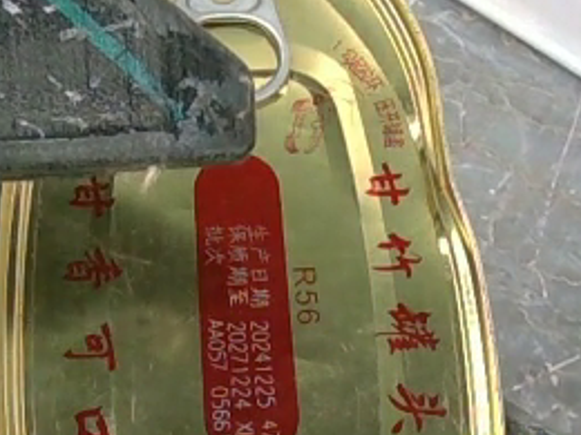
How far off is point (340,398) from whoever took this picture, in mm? It's roughly 124 millimeters from the lens.
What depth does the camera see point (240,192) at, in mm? Estimated at 137 millimeters.
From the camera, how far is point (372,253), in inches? Around 5.3 inches.
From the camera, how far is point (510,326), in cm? Somewhere near 38.0 centimeters.
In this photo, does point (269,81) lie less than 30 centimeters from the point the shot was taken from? Yes.
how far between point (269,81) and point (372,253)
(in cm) About 3.4 centimeters.
